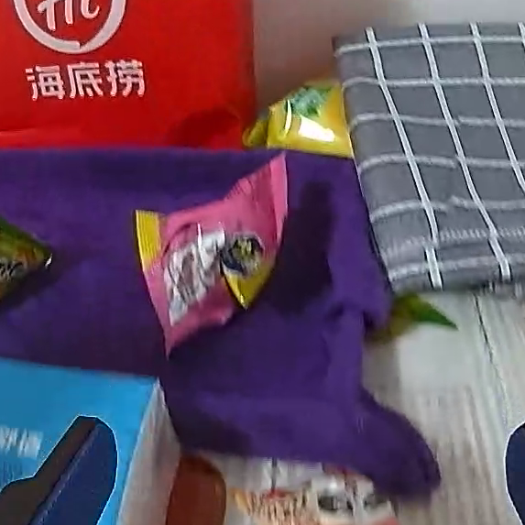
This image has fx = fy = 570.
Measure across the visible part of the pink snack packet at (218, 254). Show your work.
Actual size ≈ 8.3 cm
Endpoints: (147, 284), (282, 229)
Size in pixels = sqrt((282 - 147)^2 + (284 - 229)^2) = 146 px
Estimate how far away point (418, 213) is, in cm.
33.5
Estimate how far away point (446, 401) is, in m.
0.283
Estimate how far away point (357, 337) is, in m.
0.272
